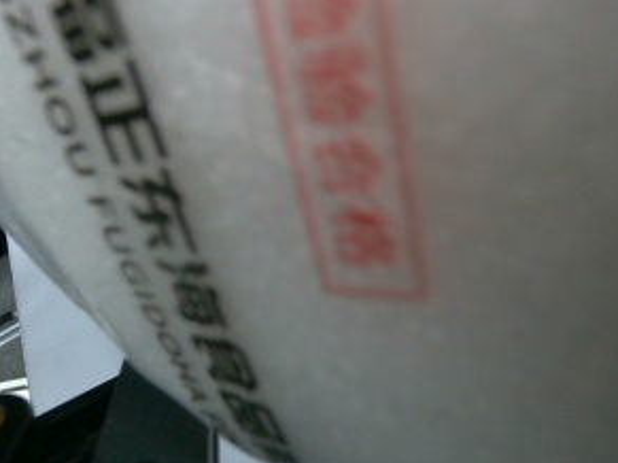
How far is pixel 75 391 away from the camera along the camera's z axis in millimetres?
192

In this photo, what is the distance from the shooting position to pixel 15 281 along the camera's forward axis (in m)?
0.249

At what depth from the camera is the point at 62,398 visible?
19.1 centimetres

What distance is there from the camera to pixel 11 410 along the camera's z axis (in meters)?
0.071

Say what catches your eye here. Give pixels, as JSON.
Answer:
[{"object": "white printed film", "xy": [455, 211]}]

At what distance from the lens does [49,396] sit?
194 mm

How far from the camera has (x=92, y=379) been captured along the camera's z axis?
0.194 metres

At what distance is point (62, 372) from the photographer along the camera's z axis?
200 millimetres

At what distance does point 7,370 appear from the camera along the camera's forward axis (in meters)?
1.039

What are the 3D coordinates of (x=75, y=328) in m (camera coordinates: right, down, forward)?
(-0.110, 0.045, 0.215)
